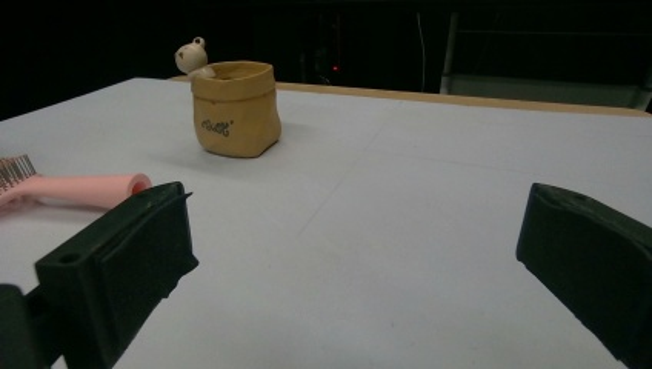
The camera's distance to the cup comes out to 29.4 cm.
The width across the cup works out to 7.6 cm.
